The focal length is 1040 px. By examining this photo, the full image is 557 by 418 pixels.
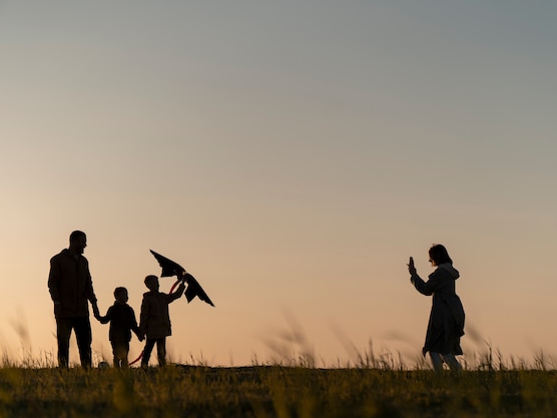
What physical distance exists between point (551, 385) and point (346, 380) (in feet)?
7.88

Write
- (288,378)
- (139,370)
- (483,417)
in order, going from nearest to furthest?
1. (483,417)
2. (288,378)
3. (139,370)

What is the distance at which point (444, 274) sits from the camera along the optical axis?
45.9 ft

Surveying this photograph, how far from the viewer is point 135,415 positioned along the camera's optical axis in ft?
31.5

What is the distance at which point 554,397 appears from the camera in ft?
35.9

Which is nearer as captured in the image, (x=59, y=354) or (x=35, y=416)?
(x=35, y=416)

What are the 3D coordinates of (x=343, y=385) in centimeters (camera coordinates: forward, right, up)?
(1086, 68, -185)

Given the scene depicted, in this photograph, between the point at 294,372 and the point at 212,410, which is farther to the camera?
the point at 294,372

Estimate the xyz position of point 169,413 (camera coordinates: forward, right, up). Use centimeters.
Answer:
(960, -101, -189)

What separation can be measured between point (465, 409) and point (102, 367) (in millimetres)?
5368

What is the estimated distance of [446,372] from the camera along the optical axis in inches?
495

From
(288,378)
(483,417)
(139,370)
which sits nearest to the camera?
(483,417)

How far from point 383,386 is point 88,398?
315 cm

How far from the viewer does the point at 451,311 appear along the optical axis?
46.0 feet

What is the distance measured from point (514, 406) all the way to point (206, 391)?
3139mm

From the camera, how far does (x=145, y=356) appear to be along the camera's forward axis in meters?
15.4

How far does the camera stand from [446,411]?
1004cm

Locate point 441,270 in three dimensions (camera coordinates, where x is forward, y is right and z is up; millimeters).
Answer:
(13999, 2198, -825)

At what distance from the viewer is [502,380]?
12.1 metres

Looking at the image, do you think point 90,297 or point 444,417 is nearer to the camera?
point 444,417

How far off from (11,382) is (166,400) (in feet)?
8.22

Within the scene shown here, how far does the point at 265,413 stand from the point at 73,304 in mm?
5760

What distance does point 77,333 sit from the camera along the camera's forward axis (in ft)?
49.1
